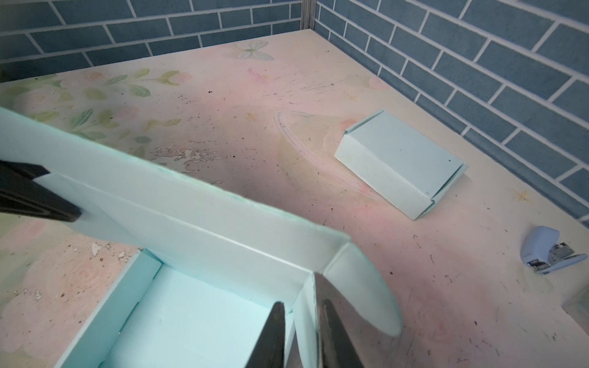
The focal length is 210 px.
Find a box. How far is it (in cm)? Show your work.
Pixel: (402, 164)
Edge pixels: (354, 124), (443, 195)
Apparent size = √((443 - 354)² + (195 - 124)²) = 114 px
True size ≈ 15.5 cm
Distance = focal length · true size / apparent size = 210 · 15.5 / 114 = 28.6 cm
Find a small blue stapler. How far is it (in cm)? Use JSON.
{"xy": [537, 252], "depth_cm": 25.9}
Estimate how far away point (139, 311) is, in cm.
19.7
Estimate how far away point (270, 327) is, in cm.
7.5
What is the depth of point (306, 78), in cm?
48.0
